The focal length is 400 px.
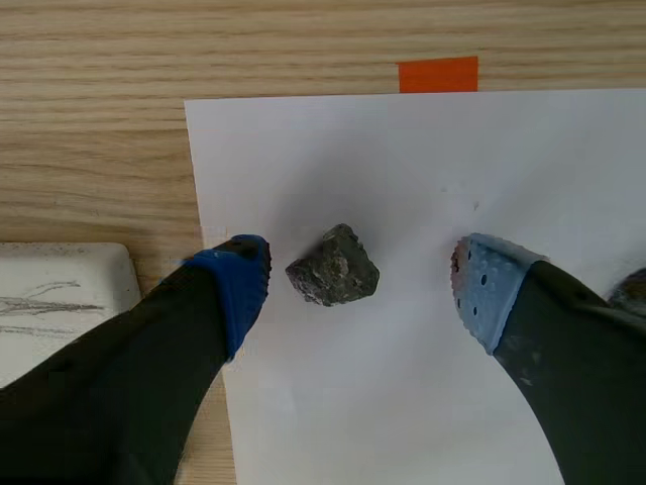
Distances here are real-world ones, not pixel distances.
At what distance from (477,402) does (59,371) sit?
127mm

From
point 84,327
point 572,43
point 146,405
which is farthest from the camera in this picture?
point 84,327

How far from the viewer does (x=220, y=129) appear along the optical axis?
0.360 feet

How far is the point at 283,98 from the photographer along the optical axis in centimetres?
10.6

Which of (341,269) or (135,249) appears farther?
(135,249)

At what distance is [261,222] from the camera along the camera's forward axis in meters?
0.119

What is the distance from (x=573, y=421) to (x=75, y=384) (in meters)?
0.092

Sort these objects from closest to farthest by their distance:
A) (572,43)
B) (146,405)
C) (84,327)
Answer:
(146,405) < (572,43) < (84,327)

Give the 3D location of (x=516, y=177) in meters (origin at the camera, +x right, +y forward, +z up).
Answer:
(0.052, 0.109, 0.020)

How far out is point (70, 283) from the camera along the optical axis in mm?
116

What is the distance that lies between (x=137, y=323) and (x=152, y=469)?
29 millimetres

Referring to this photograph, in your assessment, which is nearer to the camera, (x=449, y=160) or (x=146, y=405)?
(x=146, y=405)

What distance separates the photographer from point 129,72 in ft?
0.348

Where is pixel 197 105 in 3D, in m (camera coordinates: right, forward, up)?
(-0.035, 0.108, 0.039)

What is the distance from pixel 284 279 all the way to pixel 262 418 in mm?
59

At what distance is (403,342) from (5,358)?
129 millimetres

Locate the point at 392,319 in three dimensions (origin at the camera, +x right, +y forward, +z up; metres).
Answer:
(0.021, 0.128, -0.023)

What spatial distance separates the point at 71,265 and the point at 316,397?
0.090 meters

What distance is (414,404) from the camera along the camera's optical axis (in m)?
0.140

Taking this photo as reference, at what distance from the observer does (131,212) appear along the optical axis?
121 millimetres

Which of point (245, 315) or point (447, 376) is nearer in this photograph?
point (245, 315)

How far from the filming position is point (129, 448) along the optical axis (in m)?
0.070

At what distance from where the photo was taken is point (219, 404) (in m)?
0.147
